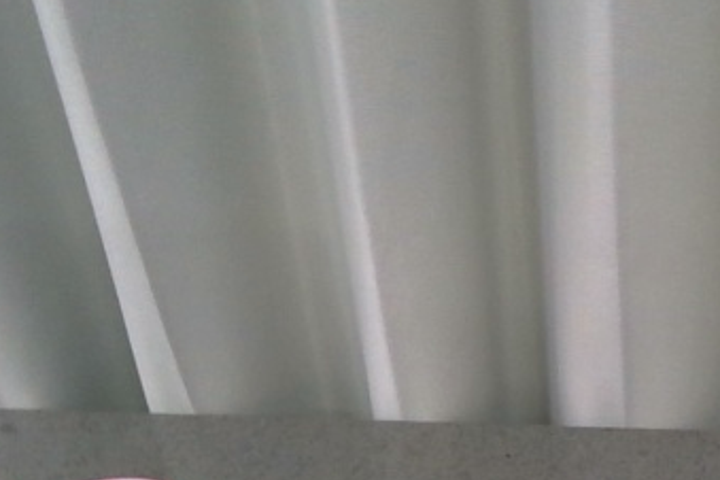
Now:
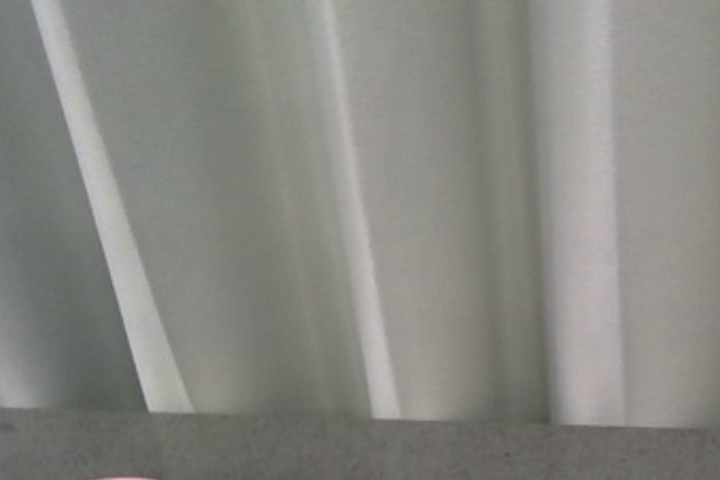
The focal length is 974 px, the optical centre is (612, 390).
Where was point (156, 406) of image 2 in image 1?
[157, 407]
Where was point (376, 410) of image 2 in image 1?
[377, 412]
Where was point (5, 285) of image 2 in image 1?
[6, 286]
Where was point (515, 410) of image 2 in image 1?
[515, 412]
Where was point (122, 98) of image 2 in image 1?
[124, 100]
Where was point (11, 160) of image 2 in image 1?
[13, 161]
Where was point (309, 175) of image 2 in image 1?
[310, 176]
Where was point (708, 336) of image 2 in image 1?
[708, 338]
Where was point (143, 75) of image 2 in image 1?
[145, 77]
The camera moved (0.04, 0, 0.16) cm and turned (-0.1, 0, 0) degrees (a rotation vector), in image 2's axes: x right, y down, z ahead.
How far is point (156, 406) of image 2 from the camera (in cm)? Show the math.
In image 1: (157, 407)
Lens distortion: small
Without the rotation = (157, 407) rotated by (0.1, 0, 0) degrees = (157, 405)
Disparity in x = 157 - 156 = 1 px, too small to triangulate
Estimated depth ≈ 67.6 cm
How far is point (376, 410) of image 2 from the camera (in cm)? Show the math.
In image 1: (377, 412)
Lens distortion: small
Without the rotation = (377, 412) rotated by (0.1, 0, 0) degrees = (377, 410)
Disparity in x = 377 - 376 = 1 px, too small to triangulate
Estimated depth ≈ 67.5 cm
